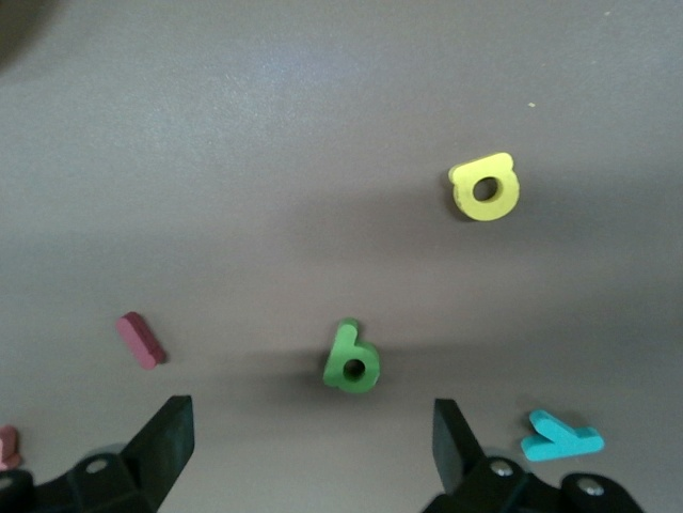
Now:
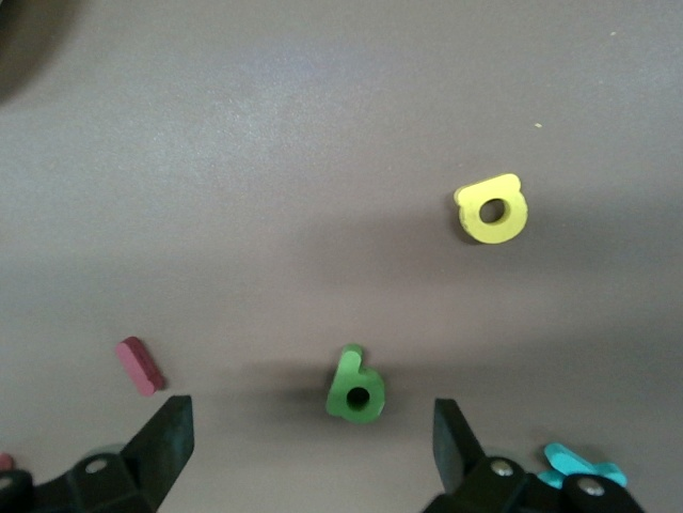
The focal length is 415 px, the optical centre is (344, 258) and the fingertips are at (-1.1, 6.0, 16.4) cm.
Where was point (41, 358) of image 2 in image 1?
[41, 333]
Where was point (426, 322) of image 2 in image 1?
[420, 296]
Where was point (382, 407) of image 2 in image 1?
[377, 378]
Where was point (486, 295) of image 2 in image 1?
[478, 270]
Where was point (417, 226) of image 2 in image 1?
[412, 203]
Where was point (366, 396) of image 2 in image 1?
[361, 367]
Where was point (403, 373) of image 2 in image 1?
[398, 345]
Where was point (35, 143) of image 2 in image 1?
[28, 118]
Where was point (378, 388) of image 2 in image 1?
[373, 360]
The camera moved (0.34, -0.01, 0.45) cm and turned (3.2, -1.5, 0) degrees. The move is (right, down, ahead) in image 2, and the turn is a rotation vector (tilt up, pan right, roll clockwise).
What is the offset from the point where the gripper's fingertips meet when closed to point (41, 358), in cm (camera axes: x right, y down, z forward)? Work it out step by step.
Match in image 1: (41, 333)
Lens distortion: small
With the camera's turn undone = (41, 333) rotated by (-3.2, 1.5, 0) degrees = (54, 356)
Disparity in x = 54 - 41 = 13 px
Pixels from centre = 54 - 344 = -290 px
Depth = (focal length * move right - pixels from centre * move ahead) / disparity = (415 * 0.34 - (-290) * 0.45) / 13 = (141.1 - (-130.5)) / 13 = 271.6 / 13 = 20.9 cm
Right of the camera ~ -15.5 cm
Down from the camera ~ 5.1 cm
Offset = (right, down, depth) - fingertips = (-15.5, 5.1, 20.9) - (-1.1, 6.0, 16.4) = (-14.4, -0.9, 4.5) cm
Between the fingers? no
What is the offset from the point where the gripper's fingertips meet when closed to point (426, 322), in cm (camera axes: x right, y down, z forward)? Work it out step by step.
Match in image 1: (420, 296)
Lens distortion: small
With the camera's turn undone = (420, 296) rotated by (-3.2, 1.5, 0) degrees = (432, 320)
Disparity in x = 432 - 426 = 6 px, too small to triangulate
Depth ~ 17.9 cm
Right of the camera = (x - centre x) * depth / focal length = (426 - 344) * 17.9 / 415 = 3.5 cm
Down from the camera = (y - centre y) * depth / focal length = (322 - 258) * 17.9 / 415 = 2.8 cm
Offset = (right, down, depth) - fingertips = (3.5, 2.8, 17.9) - (-1.1, 6.0, 16.4) = (4.6, -3.2, 1.5) cm
Between the fingers? no
